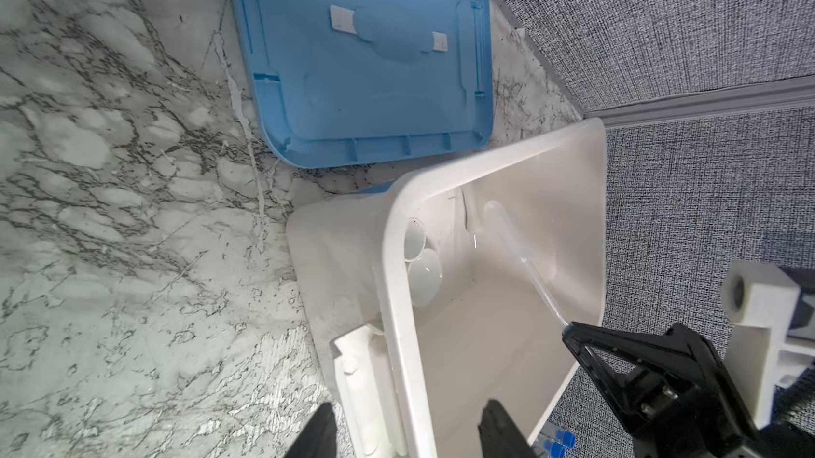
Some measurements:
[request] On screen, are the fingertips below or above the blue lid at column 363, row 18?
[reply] below
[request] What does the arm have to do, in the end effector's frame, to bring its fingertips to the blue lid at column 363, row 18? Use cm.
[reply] left by 3.9 cm, up by 12.5 cm and forward by 31.0 cm
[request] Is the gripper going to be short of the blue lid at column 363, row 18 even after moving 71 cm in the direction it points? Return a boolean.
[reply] false
